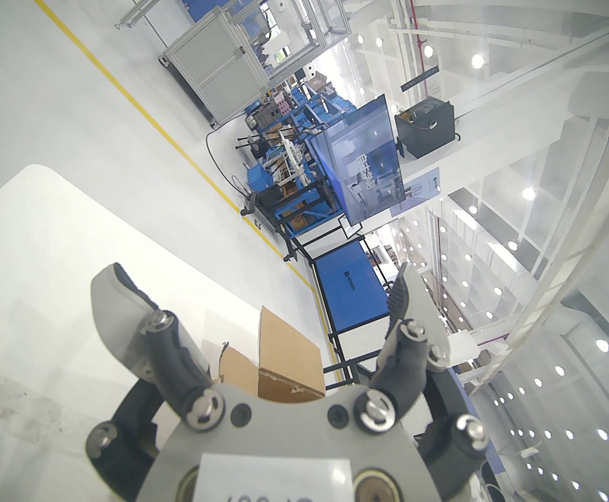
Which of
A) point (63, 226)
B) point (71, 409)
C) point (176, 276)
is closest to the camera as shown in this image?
point (71, 409)

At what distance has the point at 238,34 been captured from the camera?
2.294 metres

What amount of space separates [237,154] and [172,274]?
326.4cm

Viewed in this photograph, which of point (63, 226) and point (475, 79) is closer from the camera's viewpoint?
point (63, 226)

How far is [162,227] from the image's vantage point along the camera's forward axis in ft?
4.700

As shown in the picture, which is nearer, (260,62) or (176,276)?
(176,276)

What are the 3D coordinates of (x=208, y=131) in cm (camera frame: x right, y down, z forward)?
(-101.8, -151.9, 275.0)

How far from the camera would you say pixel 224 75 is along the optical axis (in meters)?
2.561

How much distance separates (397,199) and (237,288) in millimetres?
2390

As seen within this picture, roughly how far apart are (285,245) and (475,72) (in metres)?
4.404

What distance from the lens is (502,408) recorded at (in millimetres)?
4915

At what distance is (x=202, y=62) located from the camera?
7.967ft

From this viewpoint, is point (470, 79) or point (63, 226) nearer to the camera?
point (63, 226)

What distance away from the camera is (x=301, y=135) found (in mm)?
3871

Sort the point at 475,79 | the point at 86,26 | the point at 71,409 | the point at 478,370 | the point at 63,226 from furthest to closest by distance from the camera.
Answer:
1. the point at 478,370
2. the point at 475,79
3. the point at 86,26
4. the point at 63,226
5. the point at 71,409

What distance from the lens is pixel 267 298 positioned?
2240 mm

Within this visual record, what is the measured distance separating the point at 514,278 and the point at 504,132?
2.829 meters

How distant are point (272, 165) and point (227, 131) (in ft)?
2.756

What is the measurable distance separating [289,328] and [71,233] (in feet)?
1.482

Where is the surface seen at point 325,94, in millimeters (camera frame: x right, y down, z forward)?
(698, -3271, 4542)

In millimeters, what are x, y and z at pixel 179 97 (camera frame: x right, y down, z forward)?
(-1229, -1730, 2414)

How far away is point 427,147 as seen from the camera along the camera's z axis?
3317mm

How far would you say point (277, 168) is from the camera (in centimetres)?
335.1
